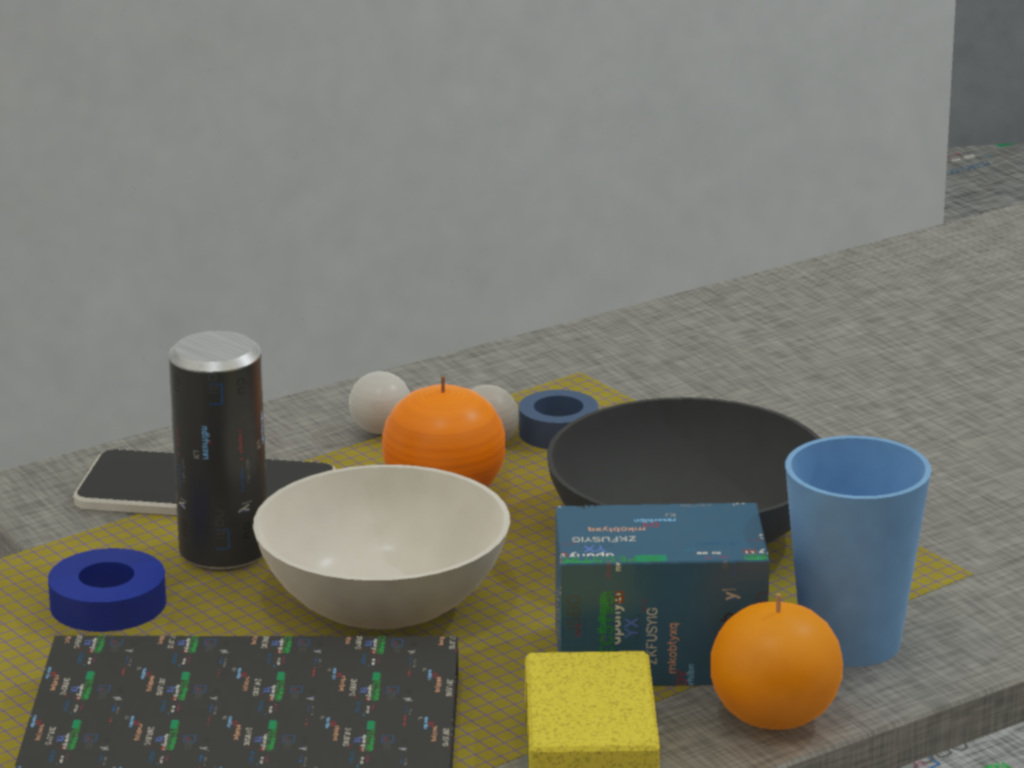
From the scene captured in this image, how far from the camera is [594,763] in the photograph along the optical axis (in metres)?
1.583

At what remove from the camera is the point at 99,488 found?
1918 millimetres

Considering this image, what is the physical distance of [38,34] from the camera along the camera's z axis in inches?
83.71

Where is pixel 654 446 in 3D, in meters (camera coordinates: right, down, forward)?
(0.088, 0.038, 1.930)

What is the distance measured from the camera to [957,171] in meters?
4.417

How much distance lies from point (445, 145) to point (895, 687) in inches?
30.24

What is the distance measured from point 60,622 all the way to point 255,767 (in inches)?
9.34

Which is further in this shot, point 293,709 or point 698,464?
point 698,464

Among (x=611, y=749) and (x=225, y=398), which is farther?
(x=225, y=398)

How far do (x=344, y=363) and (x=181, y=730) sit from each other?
769 millimetres

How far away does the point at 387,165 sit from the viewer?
2.322 metres

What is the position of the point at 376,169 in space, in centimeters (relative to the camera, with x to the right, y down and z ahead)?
(-10.0, -15.8, 231.8)

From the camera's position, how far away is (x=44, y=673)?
1.675 meters

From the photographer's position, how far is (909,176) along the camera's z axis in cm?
261.8

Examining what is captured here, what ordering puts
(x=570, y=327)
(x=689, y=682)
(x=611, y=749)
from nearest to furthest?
(x=611, y=749) < (x=689, y=682) < (x=570, y=327)

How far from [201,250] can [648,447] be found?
470mm

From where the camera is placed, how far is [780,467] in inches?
74.93
